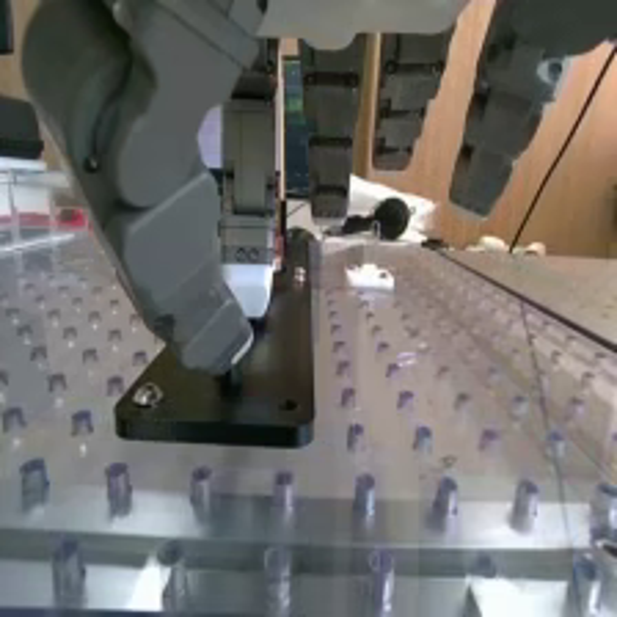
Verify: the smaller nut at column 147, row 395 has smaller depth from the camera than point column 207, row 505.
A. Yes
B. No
B
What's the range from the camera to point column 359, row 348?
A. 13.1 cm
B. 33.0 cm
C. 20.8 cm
C
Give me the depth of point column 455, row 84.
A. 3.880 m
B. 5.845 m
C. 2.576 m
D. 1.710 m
C
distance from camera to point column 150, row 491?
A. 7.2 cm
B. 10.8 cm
B
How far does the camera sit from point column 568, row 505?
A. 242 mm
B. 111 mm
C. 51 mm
B
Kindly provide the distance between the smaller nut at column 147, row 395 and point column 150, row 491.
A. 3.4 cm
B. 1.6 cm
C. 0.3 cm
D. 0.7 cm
A
